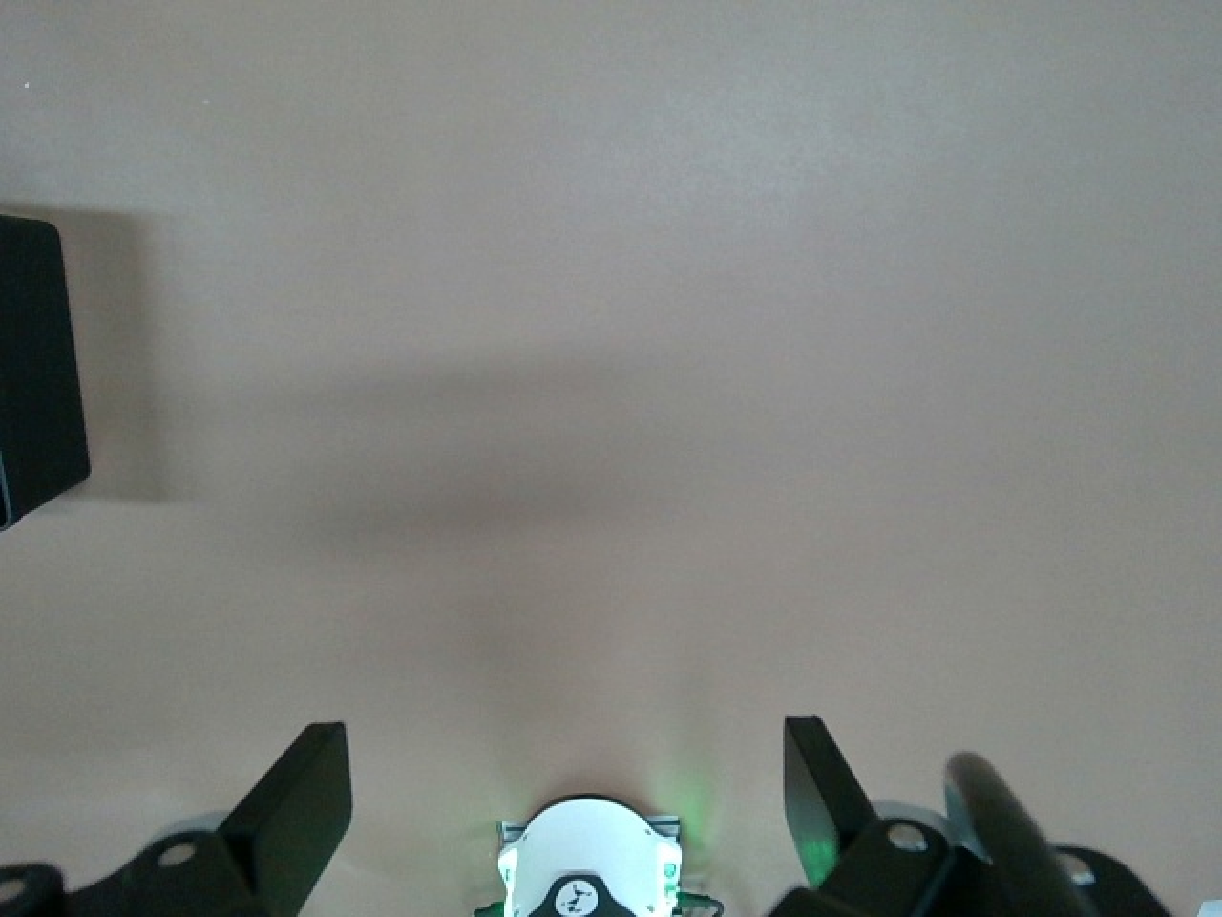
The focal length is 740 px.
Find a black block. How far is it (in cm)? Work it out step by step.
Location: (44, 453)
Endpoints: (44, 222), (44, 501)
Size in pixels = 501 − 222 = 279 px
Actual size ≈ 22.0 cm
Depth = focal length × actual size / size in pixels = 740 × 22.0 / 279 = 58.4 cm
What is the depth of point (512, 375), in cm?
62.1
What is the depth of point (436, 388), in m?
0.626
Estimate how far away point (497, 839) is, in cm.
75.9
